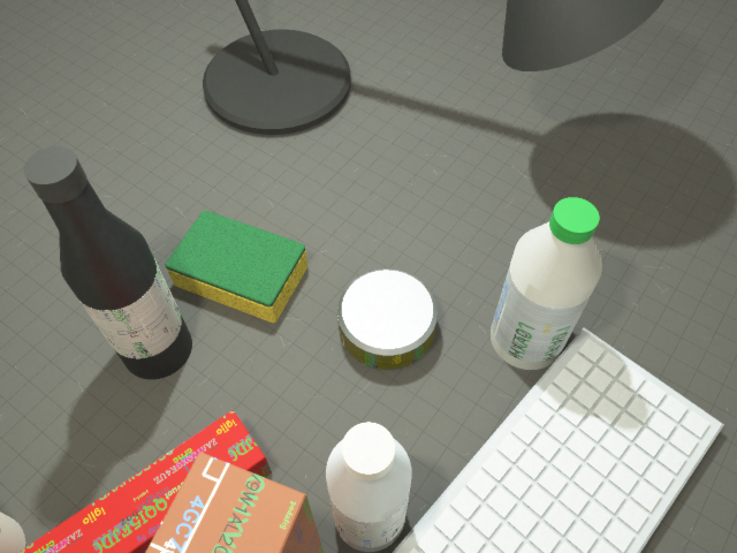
In this picture, how far from the camera is the sponge seen at (x=237, y=265)?
Answer:
Estimated at 58.4cm.
Please report the distance between the lens and pixel (x=63, y=400).
Answer:
Roughly 55.1cm.
Depth reading at the bottle seen at (x=547, y=286)?
Answer:
46.4cm from the camera.
closer one? pixel (x=55, y=250) / pixel (x=542, y=513)
Answer:
Pixel (x=542, y=513) is closer to the camera.
Does the can seen at (x=387, y=319) fall at a range of less than 40cm from the camera? (yes/no)
Answer:
No
Could you tell me how far apart the can seen at (x=387, y=319) and the bottle seen at (x=547, y=286) really are?
Answer:
Somewhere around 14.4cm.
Estimate the camera's range to pixel (x=564, y=407).
Answer:
I'd say 52.8cm.
How far back from the lens is pixel (x=515, y=490)?
Answer:
Somewhere near 49.2cm.
